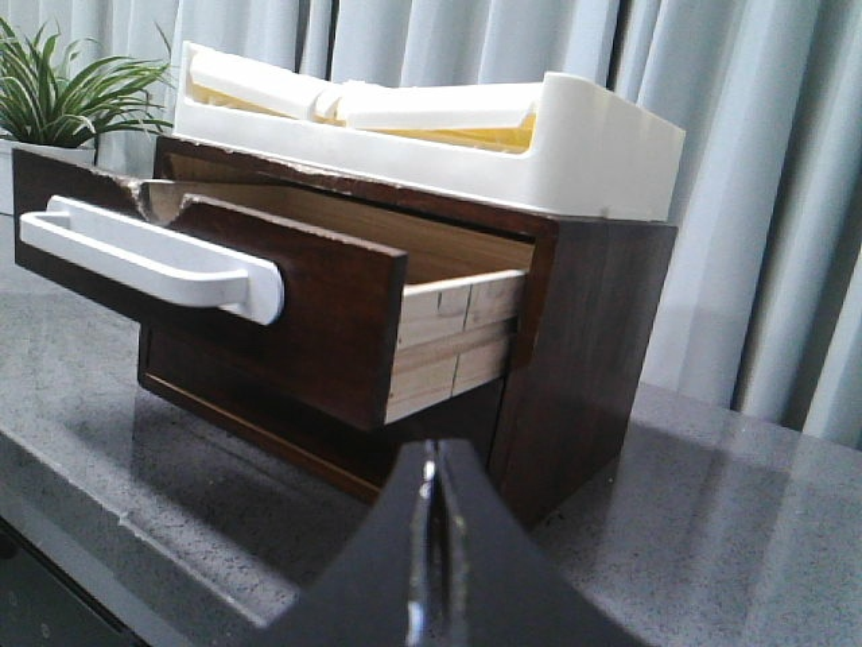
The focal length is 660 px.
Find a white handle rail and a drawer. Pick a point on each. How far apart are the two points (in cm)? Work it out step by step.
White handle rail: pixel (198, 282), depth ≈ 30.0 cm
Drawer: pixel (396, 320), depth ≈ 28.2 cm
Offset across the image ≈ 9.2 cm
Depth offset = 30.0 − 28.2 = 1.8 cm
Distance = √(offset across the image² + depth offset²) = √(9.2² + 1.8²) = 9.4 cm
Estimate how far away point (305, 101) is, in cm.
45.7
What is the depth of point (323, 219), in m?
0.532
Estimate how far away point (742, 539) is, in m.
0.471
